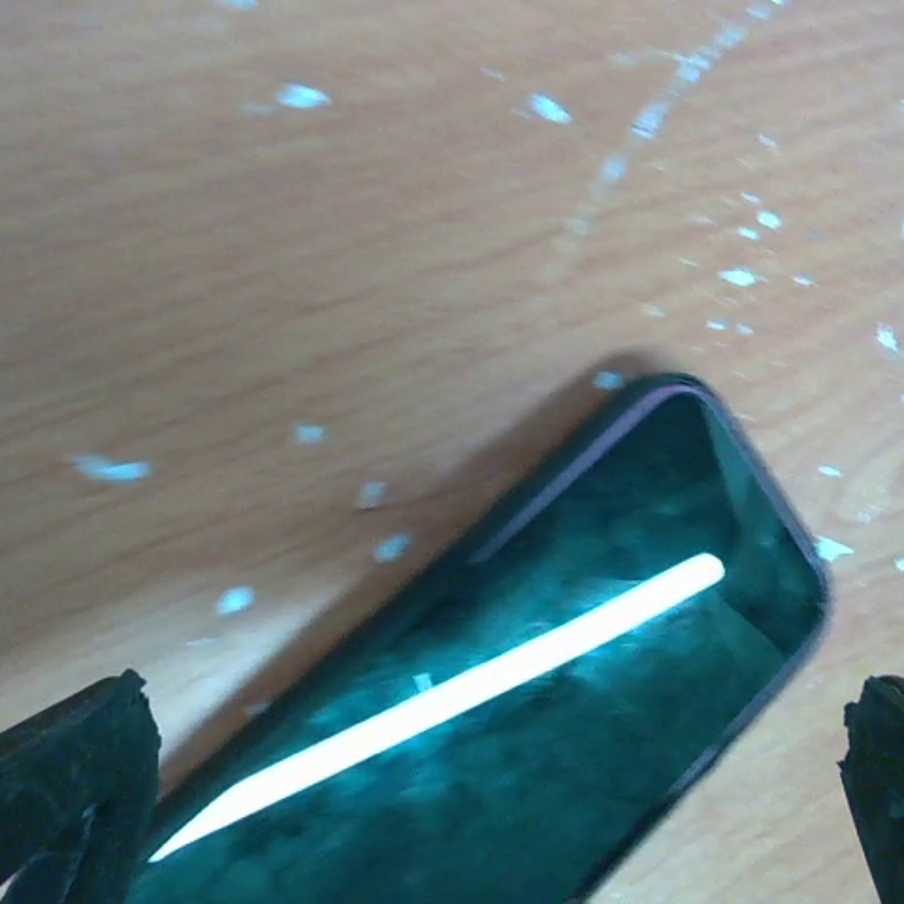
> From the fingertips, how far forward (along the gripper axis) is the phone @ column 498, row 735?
37 millimeters
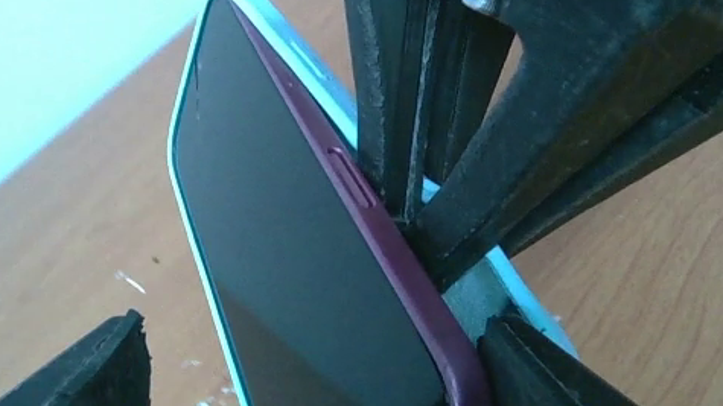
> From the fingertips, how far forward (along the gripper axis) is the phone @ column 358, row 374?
8 millimeters
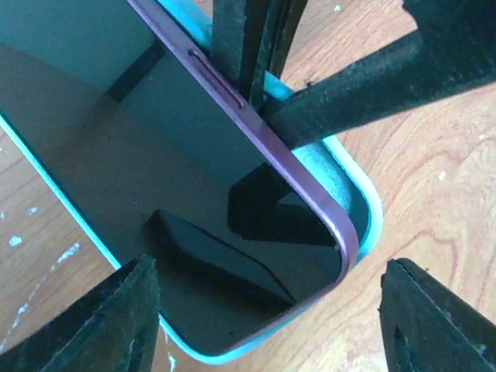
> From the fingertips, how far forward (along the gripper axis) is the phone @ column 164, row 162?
23 millimeters
